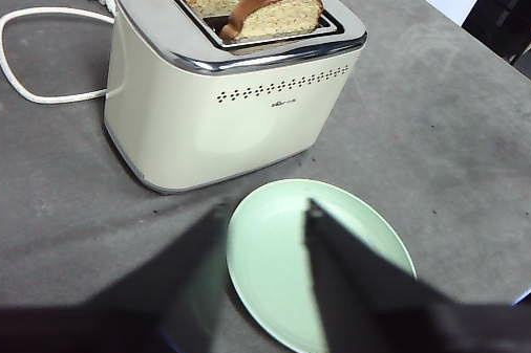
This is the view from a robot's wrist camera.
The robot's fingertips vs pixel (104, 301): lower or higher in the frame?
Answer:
Higher
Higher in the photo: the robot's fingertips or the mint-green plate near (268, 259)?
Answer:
The robot's fingertips
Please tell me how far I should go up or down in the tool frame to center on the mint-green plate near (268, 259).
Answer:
Down 22.5 centimetres
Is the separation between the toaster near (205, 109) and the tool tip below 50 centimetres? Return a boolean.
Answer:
True
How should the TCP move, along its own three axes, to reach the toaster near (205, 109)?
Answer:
Left 5.4 centimetres; down 6.5 centimetres; forward 27.2 centimetres
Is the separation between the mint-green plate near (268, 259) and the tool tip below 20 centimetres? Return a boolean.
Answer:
False
